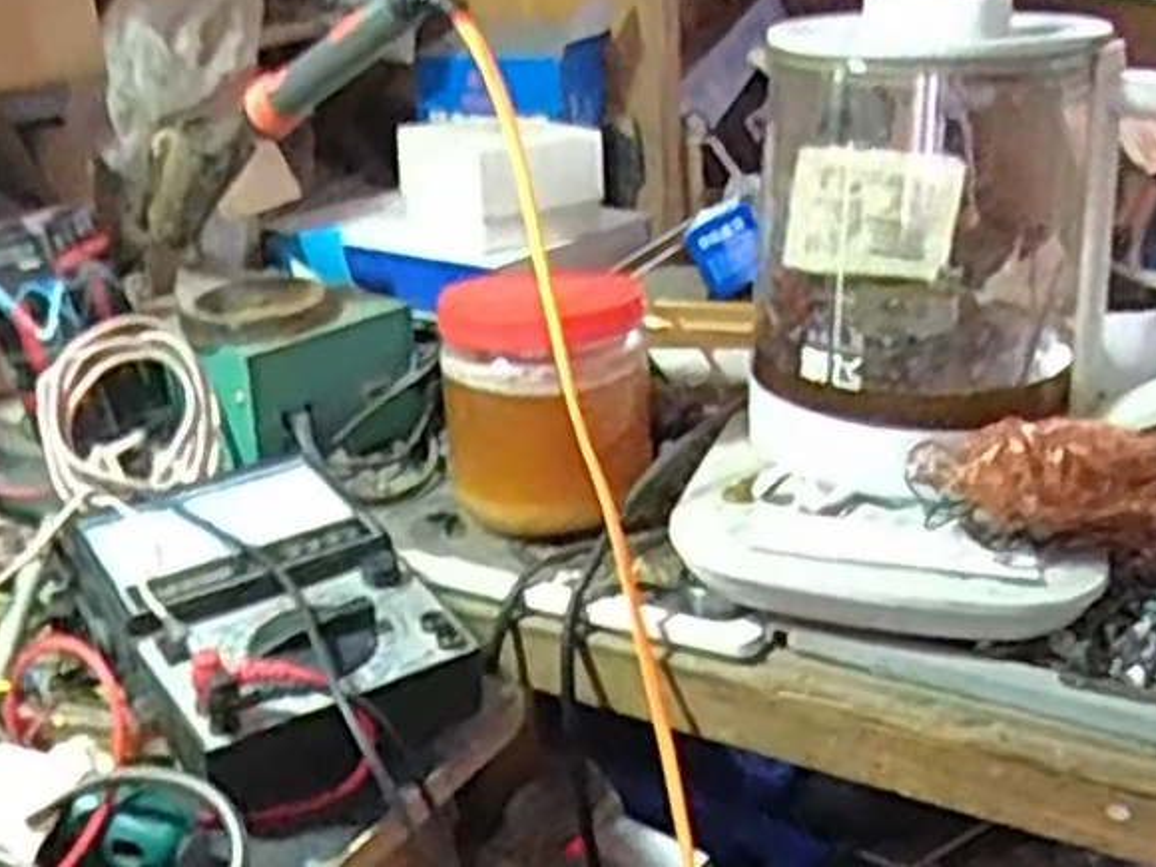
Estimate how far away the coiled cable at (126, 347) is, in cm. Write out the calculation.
Opposite edges: (131, 313), (129, 497)
Physical span ≈ 9.2 cm
Span in the image = sqrt((131 - 129)^2 + (497 - 313)^2) = 184 px
Focal length ≈ 1370 px
Depth = focal length * physical span / span in the image = 1370 * 9.2 / 184 = 68.5 cm
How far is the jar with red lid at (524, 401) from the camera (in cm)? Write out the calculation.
Opposite edges: (529, 268), (529, 539)
Physical span ≈ 12.4 cm
Span in the image = 539 - 268 = 271 px
Depth = focal length * physical span / span in the image = 1370 * 12.4 / 271 = 62.7 cm
